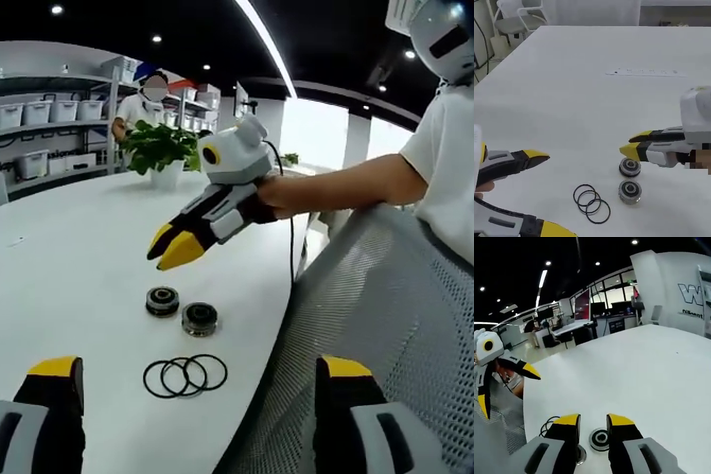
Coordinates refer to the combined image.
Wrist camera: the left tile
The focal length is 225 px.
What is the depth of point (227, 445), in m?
0.137
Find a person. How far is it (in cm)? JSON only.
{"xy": [140, 101], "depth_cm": 135.7}
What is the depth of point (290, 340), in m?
0.263
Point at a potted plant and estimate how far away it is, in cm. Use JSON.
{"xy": [161, 149], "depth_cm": 80.7}
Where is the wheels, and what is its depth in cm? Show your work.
Pixel: (162, 302)
Opposite edges: (146, 301), (178, 301)
Apparent size = 178 - 146 = 32 px
Real size: about 3.9 cm
Depth = focal length * real size / apparent size = 225 * 3.9 / 32 = 27.4 cm
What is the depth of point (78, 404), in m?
0.069
